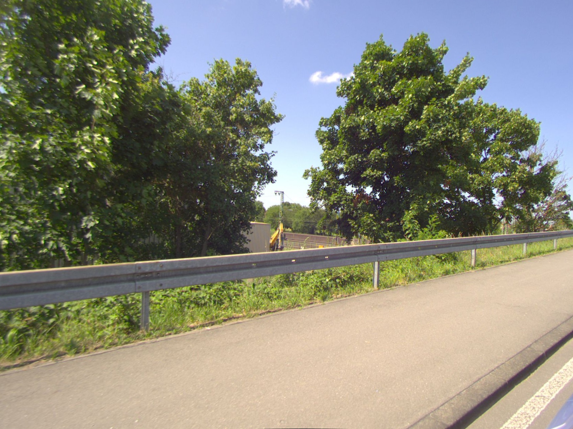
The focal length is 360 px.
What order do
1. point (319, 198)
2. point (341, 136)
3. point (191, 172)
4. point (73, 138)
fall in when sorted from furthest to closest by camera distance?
point (319, 198), point (341, 136), point (191, 172), point (73, 138)

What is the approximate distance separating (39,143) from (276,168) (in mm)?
5646

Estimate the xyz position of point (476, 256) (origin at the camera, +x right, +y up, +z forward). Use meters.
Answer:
(4.85, -1.04, 8.83)

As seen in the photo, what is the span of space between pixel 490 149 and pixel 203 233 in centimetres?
2142

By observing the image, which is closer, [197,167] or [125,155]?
[125,155]

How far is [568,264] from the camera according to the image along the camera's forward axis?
920cm

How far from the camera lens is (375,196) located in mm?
17789

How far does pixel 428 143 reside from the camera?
12.4m

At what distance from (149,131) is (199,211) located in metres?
3.03

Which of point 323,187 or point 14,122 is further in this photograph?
point 323,187

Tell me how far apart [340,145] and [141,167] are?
36.2 feet

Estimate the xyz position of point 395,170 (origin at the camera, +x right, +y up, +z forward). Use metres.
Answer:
(4.78, 1.85, 15.23)

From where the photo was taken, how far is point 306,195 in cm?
1720

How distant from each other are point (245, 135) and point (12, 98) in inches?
177

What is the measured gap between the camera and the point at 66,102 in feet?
18.3

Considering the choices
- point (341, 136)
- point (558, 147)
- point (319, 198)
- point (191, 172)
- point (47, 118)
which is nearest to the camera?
point (47, 118)

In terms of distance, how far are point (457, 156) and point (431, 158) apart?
2084 mm

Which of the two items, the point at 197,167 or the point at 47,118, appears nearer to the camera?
the point at 47,118

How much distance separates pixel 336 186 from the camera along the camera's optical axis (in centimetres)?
1700

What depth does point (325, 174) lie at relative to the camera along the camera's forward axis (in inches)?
694

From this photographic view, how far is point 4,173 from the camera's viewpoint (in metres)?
5.68

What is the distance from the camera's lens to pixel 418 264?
26.8ft

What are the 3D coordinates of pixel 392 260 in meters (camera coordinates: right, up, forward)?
(2.38, -0.99, 7.84)
